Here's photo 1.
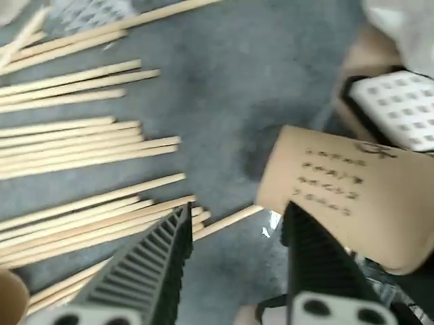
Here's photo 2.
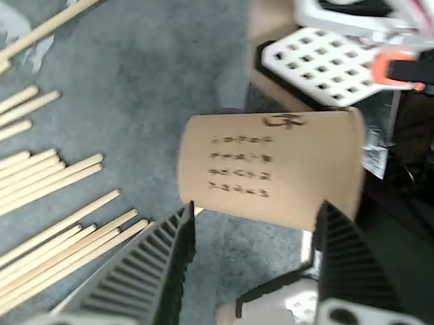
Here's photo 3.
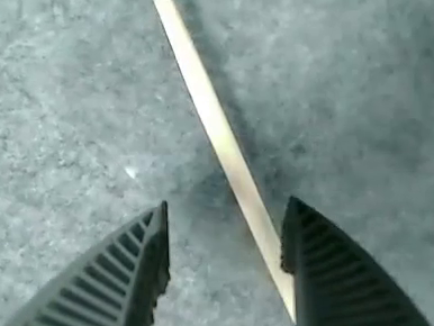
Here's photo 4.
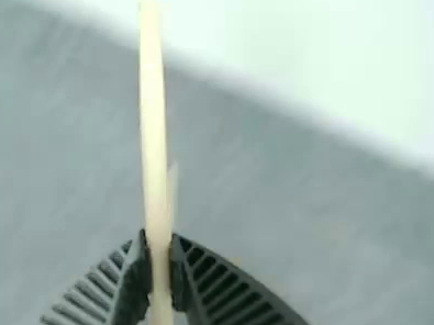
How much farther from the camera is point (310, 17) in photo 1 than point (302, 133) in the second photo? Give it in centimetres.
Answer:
4.8 cm
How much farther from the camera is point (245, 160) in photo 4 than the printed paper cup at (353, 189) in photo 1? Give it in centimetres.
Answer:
25.6 cm
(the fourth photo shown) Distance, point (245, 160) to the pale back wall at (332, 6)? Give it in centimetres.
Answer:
13.5 cm
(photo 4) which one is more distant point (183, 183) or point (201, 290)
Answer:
Point (183, 183)
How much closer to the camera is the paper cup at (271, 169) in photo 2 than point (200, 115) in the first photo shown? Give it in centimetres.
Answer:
6.5 cm
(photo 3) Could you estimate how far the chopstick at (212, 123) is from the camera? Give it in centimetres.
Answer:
12.6 cm
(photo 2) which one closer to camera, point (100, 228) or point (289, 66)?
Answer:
Point (289, 66)
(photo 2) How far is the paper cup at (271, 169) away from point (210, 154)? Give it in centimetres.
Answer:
3.3 cm
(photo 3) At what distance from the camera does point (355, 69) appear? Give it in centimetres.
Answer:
12.5 cm
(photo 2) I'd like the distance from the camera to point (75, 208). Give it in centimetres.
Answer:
24.2 cm
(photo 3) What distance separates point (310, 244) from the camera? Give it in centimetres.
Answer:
11.0 cm
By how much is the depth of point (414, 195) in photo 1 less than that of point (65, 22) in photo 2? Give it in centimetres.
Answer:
6.7 cm
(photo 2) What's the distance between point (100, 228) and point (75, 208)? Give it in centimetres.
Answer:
2.3 cm
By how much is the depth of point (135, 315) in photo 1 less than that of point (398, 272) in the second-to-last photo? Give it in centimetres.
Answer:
7.1 cm
